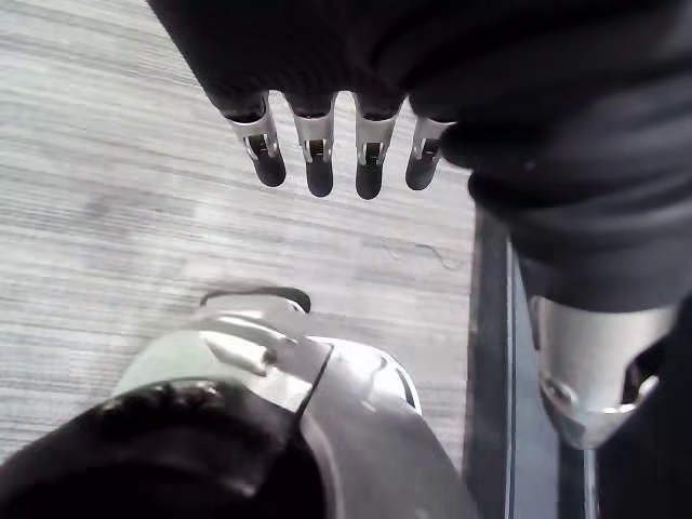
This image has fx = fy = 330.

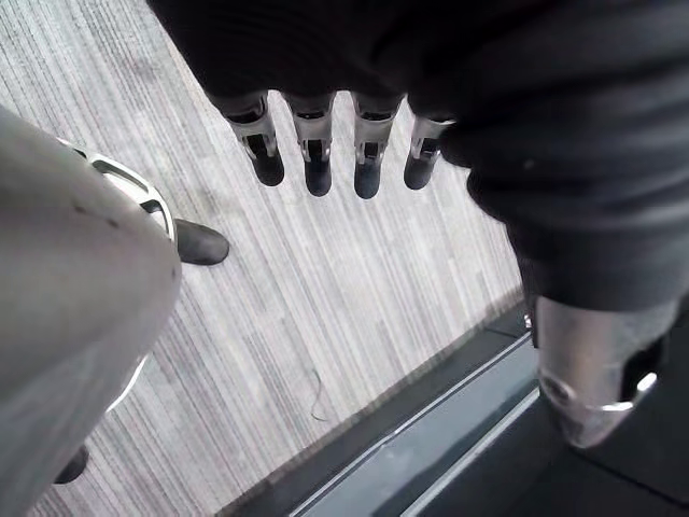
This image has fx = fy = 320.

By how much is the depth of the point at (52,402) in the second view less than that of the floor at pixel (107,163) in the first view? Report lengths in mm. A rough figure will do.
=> 446 mm
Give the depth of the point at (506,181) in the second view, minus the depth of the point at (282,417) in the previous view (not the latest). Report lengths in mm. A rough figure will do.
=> -118 mm
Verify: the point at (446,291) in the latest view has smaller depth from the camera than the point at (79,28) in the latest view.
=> no
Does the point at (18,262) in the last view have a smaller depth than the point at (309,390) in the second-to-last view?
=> yes
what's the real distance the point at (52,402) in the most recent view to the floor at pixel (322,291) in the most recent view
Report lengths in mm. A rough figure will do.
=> 530 mm
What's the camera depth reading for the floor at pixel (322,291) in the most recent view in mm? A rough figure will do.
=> 637 mm
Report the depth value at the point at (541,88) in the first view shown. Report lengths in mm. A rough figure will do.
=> 48 mm
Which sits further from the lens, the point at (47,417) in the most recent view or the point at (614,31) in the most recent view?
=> the point at (47,417) in the most recent view
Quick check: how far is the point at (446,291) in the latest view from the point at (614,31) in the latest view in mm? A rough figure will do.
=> 750 mm
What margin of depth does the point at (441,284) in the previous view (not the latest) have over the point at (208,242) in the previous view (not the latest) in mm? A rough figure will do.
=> 93 mm
